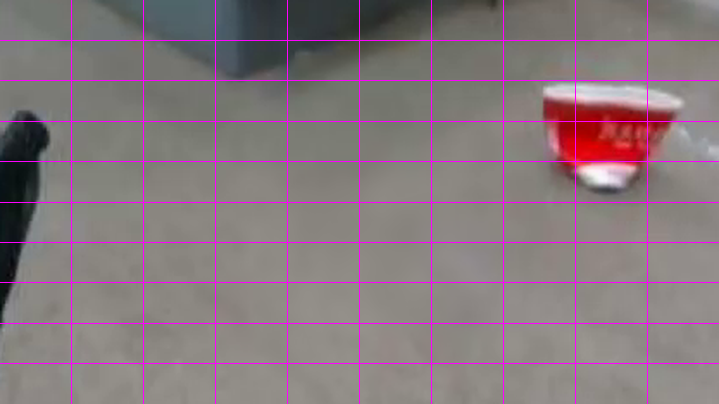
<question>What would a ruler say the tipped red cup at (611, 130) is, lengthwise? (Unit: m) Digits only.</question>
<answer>0.129</answer>
